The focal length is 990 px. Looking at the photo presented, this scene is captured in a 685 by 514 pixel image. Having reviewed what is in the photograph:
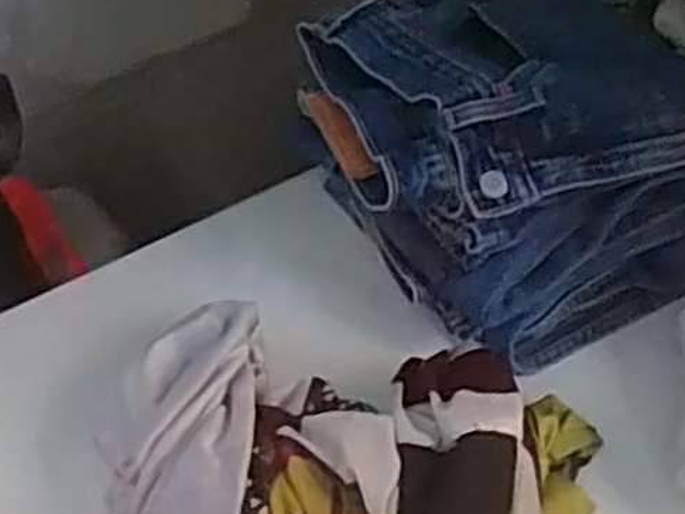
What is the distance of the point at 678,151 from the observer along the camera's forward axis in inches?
22.57

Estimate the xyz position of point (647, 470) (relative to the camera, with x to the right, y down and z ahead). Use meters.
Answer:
(0.182, 0.129, 0.577)

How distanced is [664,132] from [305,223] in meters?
0.28

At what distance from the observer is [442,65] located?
618 millimetres

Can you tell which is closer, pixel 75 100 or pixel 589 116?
pixel 589 116

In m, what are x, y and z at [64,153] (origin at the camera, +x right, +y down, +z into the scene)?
(-0.305, -0.116, 1.172)

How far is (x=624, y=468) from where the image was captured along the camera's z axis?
22.94 inches

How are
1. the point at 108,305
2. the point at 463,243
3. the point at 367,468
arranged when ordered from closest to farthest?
the point at 367,468 < the point at 463,243 < the point at 108,305

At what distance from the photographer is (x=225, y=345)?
0.62 metres

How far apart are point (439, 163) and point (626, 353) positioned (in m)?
0.19

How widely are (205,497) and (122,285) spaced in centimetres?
24.0

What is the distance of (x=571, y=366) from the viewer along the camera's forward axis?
25.08 inches

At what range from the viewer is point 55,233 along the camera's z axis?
42.26 inches

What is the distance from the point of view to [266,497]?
543mm

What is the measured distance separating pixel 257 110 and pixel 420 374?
2.390 ft

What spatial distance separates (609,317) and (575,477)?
0.12 meters

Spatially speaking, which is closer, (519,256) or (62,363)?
(519,256)

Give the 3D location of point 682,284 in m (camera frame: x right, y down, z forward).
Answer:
(0.228, 0.019, 0.641)

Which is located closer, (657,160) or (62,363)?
(657,160)

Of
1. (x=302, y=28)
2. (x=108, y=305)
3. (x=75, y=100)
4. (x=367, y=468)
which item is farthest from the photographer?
(x=75, y=100)

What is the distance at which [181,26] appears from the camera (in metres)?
1.18

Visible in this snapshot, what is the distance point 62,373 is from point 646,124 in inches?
16.45

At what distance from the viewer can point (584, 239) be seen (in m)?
0.60
